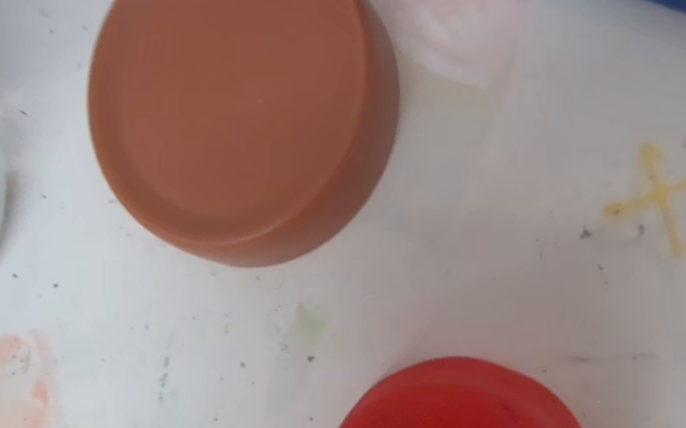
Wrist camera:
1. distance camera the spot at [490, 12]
6.3 in
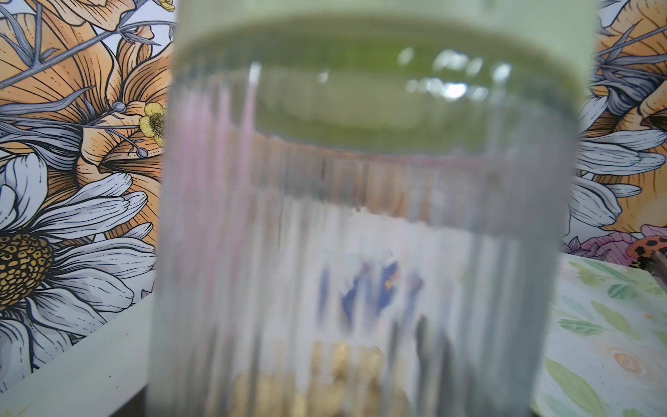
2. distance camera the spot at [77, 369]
11.6 in
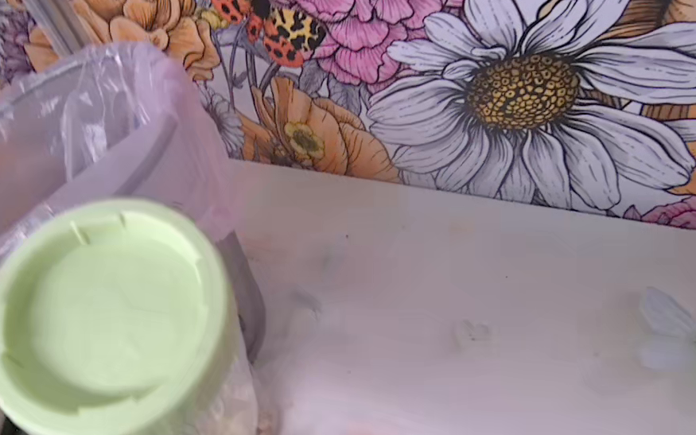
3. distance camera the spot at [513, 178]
26.1 in
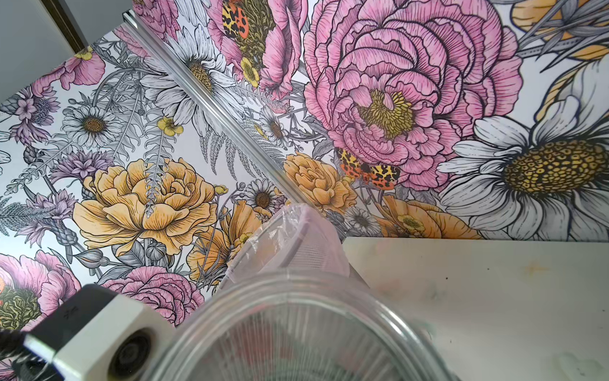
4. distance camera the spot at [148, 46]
28.6 in
